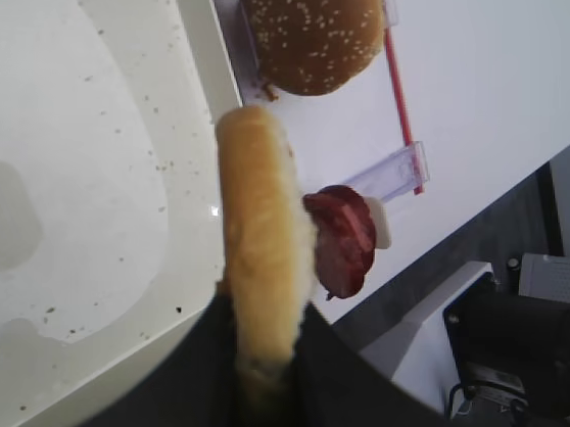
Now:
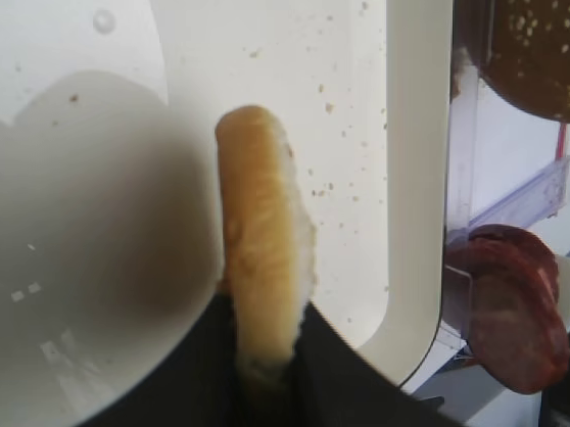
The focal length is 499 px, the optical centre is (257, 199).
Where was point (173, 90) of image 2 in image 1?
[31, 102]
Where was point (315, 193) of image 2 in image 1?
[158, 168]
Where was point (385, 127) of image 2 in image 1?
[211, 122]
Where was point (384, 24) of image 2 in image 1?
[189, 55]
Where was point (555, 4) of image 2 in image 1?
[271, 20]
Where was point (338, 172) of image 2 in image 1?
[176, 152]
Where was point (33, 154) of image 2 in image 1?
out of view
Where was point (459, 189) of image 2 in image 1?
hidden
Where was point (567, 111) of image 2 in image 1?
[308, 86]
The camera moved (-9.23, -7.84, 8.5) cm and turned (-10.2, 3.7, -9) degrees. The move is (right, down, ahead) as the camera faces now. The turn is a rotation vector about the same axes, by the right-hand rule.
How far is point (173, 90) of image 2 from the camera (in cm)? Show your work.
In image 1: (31, 102)
Lens distortion: small
Without the rotation = (31, 102) rotated by (10.2, -3.7, 9) degrees = (3, -40)
Disparity in x = 3 - 173 = -170 px
Pixels from centre = 3 - 257 = -254 px
Depth = (focal length * move right - pixels from centre * move ahead) / disparity = (499 * (-9.23) - (-254) * 8.5) / (-170) = (-4605.77 - (-2159)) / (-170) = -2446.77 / (-170) = 14.4 cm
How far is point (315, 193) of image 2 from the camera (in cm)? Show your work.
In image 1: (158, 168)
Lens distortion: small
Without the rotation = (158, 168) rotated by (10.2, -3.7, 9) degrees = (134, 57)
Disparity in x = 134 - 315 = -181 px
Pixels from centre = 134 - 257 = -123 px
Depth = (focal length * move right - pixels from centre * move ahead) / disparity = (499 * (-9.23) - (-123) * 8.5) / (-181) = (-4605.77 - (-1045.5)) / (-181) = -3560.27 / (-181) = 19.7 cm
